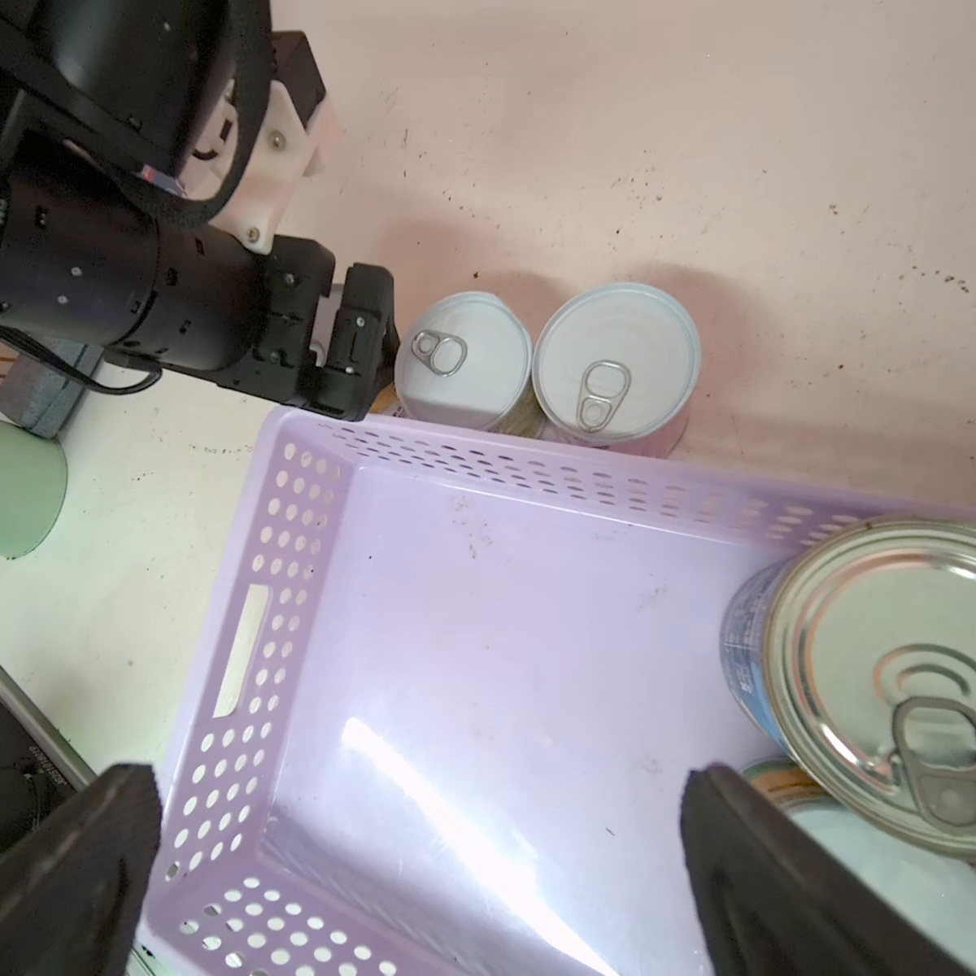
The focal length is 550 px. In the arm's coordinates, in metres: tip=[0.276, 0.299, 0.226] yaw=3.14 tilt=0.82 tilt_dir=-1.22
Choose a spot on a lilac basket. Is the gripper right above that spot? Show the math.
Lilac basket: pixel (435, 592)
Where the gripper would land: (573, 708)
Error right in the picture ~ -0.077 m
Error up in the picture ~ 0.059 m
Picture right, in the arm's axes = (cos(yaw), sin(yaw)) = (cos(3.14), sin(3.14)) = (-1.000, 0.002)
Picture up, in the arm's axes = (-sin(yaw), cos(yaw)) = (-0.002, -1.000)
Move = error right * picture right + error up * picture up = -0.077 * (-1.000, 0.002) + 0.059 * (-0.002, -1.000) = (0.077, -0.059) m
Target = tip + move = (0.276, 0.299) + (0.077, -0.059) = (0.353, 0.240) m
Distance to move = sqrt(0.077**2 + (-0.059)**2) = 0.097 m
Lined up (within 0.02 m)? 0.097 >= 0.02, so no
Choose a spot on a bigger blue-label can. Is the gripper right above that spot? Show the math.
Bigger blue-label can: pixel (959, 684)
Where the gripper would land: (573, 708)
Error right in the picture ~ 0.120 m
Error up in the picture ~ 0.016 m
Picture right, in the arm's axes = (cos(yaw), sin(yaw)) = (cos(3.14), sin(3.14)) = (-1.000, 0.002)
Picture up, in the arm's axes = (-sin(yaw), cos(yaw)) = (-0.002, -1.000)
Move = error right * picture right + error up * picture up = 0.120 * (-1.000, 0.002) + 0.016 * (-0.002, -1.000) = (-0.120, -0.016) m
Target = tip + move = (0.276, 0.299) + (-0.120, -0.016) = (0.156, 0.283) m
Distance to move = sqrt((-0.120)**2 + (-0.016)**2) = 0.121 m
Lined up (within 0.02 m)? 0.121 >= 0.02, so no
